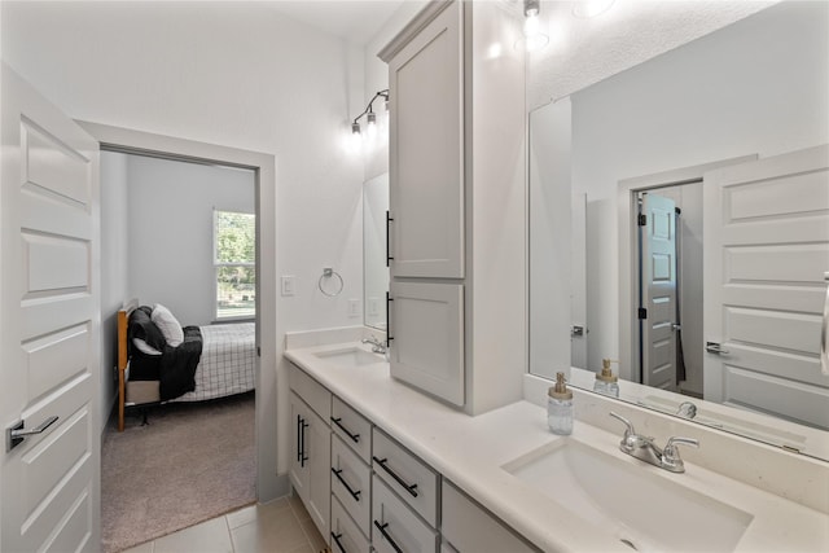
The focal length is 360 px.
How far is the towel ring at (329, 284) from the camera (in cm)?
238.0
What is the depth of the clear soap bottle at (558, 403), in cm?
111.6
